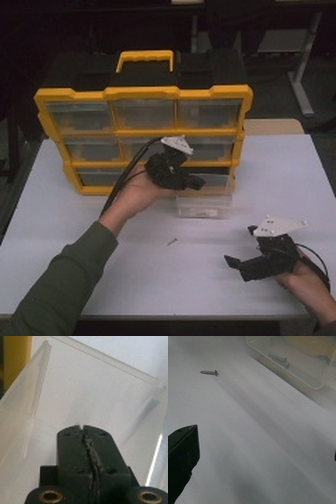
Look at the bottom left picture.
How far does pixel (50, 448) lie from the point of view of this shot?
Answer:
234mm
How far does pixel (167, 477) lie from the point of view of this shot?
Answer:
243mm
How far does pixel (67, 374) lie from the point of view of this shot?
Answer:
174mm
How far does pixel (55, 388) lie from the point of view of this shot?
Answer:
195mm
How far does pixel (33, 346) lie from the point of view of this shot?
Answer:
160mm
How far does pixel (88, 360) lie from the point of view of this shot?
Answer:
155mm
